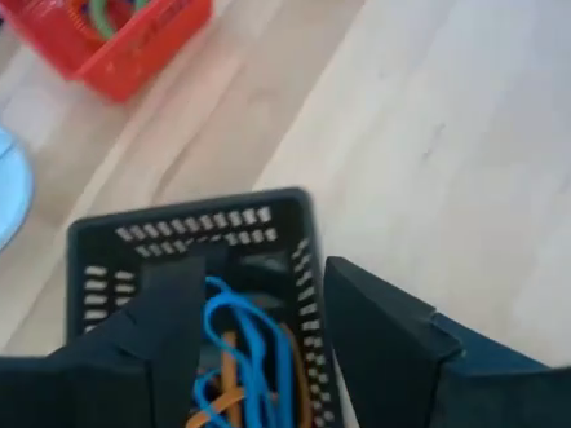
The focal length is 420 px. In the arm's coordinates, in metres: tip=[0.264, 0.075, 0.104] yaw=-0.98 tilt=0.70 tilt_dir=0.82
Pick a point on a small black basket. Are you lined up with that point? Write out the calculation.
Small black basket: at (195, 232)
Going straight down, the gripper lands at: (286, 310)
Gap right in the picture ~ -0.041 m
Gap up in the picture ~ 0.036 m
Picture right, in the arm's axes = (cos(yaw), sin(yaw)) = (cos(-0.98), sin(-0.98)) = (0.557, -0.830)
Picture up, in the arm's axes = (-sin(yaw), cos(yaw)) = (0.830, 0.557)
Move = gap right * picture right + gap up * picture up = -0.041 * (0.557, -0.830) + 0.036 * (0.830, 0.557) = (0.007, 0.054) m
Target = tip + move = (0.264, 0.075) + (0.007, 0.054) = (0.271, 0.129) m
Length of the move = sqrt(0.007**2 + 0.054**2) = 0.054 m
Lined up (within 0.02 m)? 0.054 >= 0.02, so no
